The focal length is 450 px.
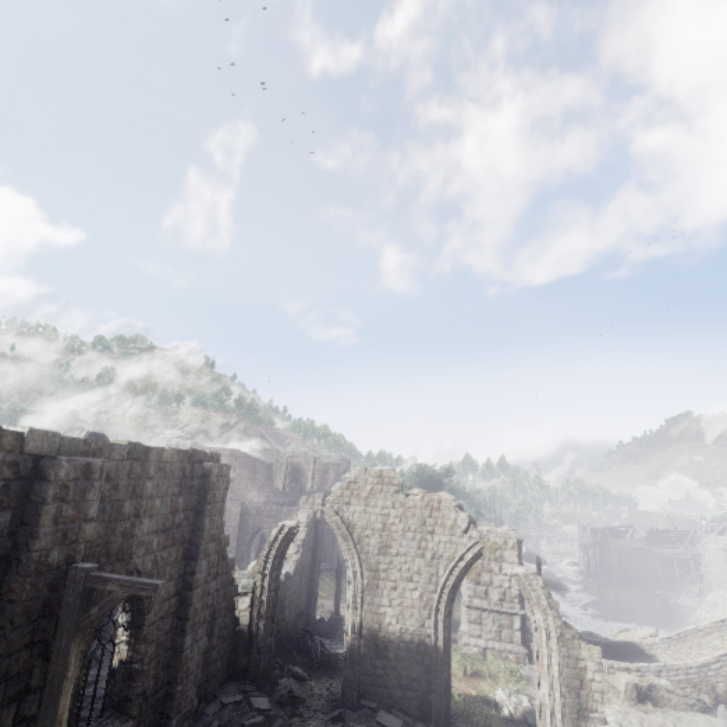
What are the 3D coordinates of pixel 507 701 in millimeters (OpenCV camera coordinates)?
(5339, 12811, 17329)

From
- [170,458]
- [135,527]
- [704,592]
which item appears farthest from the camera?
[704,592]

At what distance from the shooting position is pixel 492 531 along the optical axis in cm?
2463

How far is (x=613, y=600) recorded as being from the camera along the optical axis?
6536 cm

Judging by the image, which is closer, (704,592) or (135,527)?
(135,527)

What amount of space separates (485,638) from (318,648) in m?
9.92

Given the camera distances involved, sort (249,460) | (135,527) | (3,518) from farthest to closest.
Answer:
(249,460)
(135,527)
(3,518)

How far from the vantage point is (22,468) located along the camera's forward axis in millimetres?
6753

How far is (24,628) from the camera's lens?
21.4ft

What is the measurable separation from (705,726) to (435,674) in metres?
15.1

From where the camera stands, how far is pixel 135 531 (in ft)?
31.5

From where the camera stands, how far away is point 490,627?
2341cm

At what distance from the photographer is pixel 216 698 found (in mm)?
13168

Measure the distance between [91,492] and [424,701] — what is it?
1226cm

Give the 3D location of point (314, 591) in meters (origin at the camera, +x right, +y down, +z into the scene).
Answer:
(-2.81, 12.58, 24.33)

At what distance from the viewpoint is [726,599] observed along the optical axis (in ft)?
165

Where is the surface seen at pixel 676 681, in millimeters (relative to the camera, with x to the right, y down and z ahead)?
(15160, 15680, 23099)

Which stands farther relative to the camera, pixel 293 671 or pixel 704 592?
pixel 704 592

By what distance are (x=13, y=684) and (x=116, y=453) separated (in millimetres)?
3868

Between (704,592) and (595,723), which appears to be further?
(704,592)

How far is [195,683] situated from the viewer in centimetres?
1175

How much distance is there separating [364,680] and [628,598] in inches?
2751

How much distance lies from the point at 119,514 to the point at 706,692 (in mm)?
28490
